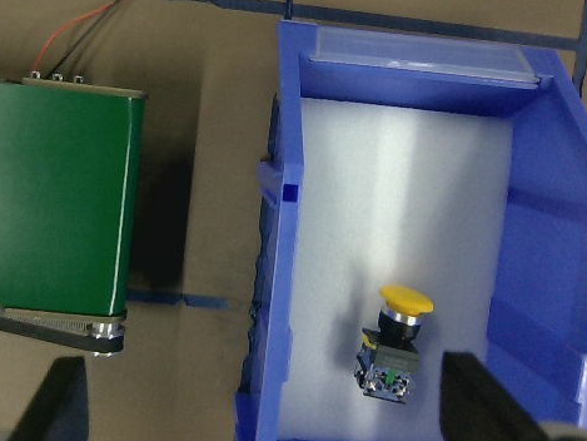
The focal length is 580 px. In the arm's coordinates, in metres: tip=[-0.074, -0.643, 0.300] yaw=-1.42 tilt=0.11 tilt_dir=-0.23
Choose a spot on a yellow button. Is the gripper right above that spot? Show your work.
Yellow button: at (403, 300)
Where the gripper would land: (219, 227)
Offset right in the image: about 0.131 m
Offset up in the image: about -0.049 m
Image right, in the arm's axes = (cos(yaw), sin(yaw)) = (cos(-1.42), sin(-1.42)) = (0.150, -0.989)
Image up, in the arm's axes = (-sin(yaw), cos(yaw)) = (0.989, 0.150)
Move = offset right * image right + offset up * image up = 0.131 * (0.150, -0.989) + (-0.049) * (0.989, 0.150) = (-0.029, -0.137) m
New position = tip + move = (-0.074, -0.643) + (-0.029, -0.137) = (-0.103, -0.780) m
Length of the move = sqrt((-0.029)^2 + (-0.137)^2) = 0.140 m
Lined up (within 0.02 m)? 0.140 >= 0.02, so no
